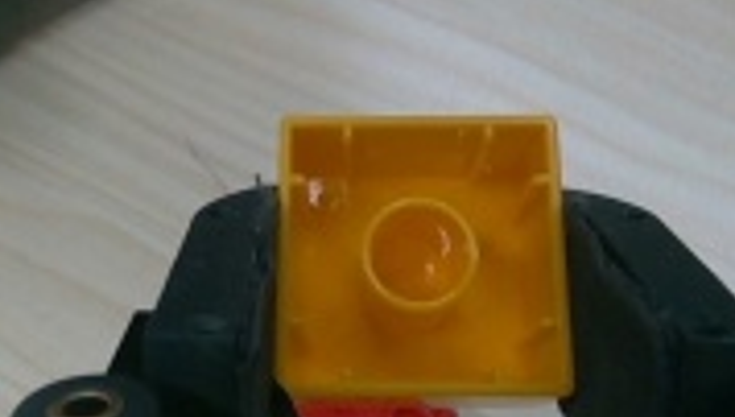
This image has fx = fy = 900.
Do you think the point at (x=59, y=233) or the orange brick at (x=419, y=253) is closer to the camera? The orange brick at (x=419, y=253)
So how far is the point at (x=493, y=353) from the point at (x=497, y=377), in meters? ~0.003 meters
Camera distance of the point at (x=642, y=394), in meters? ~0.078 meters
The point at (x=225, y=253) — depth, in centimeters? ~8.6 centimeters
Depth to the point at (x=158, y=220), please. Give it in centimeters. ~23.2 centimeters
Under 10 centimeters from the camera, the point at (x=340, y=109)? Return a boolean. False
